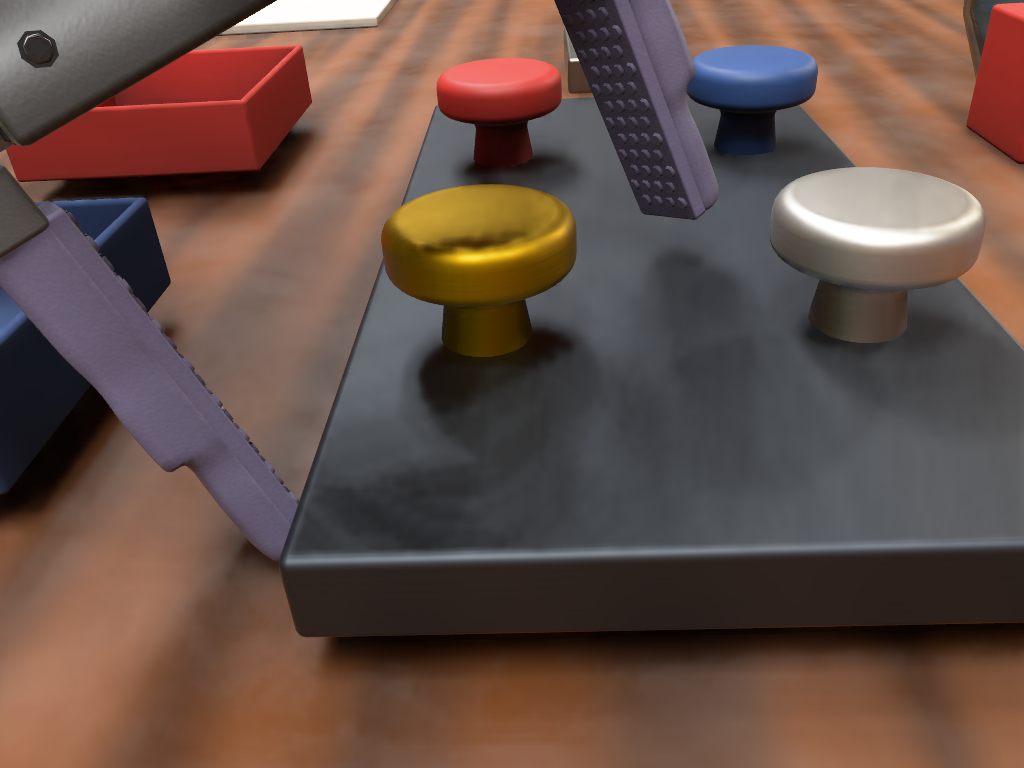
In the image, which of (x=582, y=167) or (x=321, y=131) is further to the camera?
(x=321, y=131)

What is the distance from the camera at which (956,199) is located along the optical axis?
17.0 centimetres

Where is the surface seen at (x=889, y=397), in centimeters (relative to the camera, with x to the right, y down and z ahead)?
(7.1, 0.3, 16.4)

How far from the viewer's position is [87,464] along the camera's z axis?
0.682 ft

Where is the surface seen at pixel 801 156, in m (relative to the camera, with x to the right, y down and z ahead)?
(0.092, -0.072, 0.278)

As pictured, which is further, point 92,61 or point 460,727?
point 460,727

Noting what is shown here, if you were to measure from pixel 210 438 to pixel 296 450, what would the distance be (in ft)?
0.176

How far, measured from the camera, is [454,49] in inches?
22.30

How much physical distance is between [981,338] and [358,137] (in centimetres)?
31.0

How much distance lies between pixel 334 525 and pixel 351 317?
129mm

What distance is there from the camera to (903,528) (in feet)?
0.442

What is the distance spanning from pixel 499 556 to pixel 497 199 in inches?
3.21

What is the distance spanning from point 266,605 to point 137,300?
0.202ft

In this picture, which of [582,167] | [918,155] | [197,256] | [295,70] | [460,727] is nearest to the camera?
[460,727]

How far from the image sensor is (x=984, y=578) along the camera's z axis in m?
0.134

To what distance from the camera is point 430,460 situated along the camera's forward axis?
15.6 cm

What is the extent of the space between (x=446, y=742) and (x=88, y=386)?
133 millimetres

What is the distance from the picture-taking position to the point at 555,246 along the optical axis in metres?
0.169

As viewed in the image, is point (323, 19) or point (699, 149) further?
point (323, 19)

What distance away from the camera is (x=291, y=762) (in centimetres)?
13.8

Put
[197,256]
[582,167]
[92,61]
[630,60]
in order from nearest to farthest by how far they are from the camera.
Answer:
[92,61], [630,60], [582,167], [197,256]

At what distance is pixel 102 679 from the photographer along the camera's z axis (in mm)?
154

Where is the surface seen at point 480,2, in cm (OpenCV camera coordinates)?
(-2.5, -30.8, 70.8)
